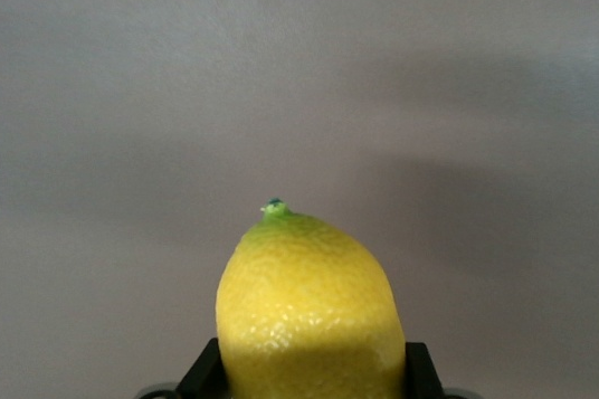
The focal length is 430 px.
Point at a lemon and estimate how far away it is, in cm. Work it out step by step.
Position in the image: (311, 338)
Edges: (221, 357), (394, 309)
Size in pixels = sqrt((394 - 221)**2 + (357 - 309)**2) = 180 px
True size ~ 6.0 cm
Distance from the camera = focal length * true size / size in pixels = 430 * 6.0 / 180 = 14.3 cm
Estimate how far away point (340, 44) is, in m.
0.287
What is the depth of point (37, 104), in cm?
30.3
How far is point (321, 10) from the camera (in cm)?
28.1
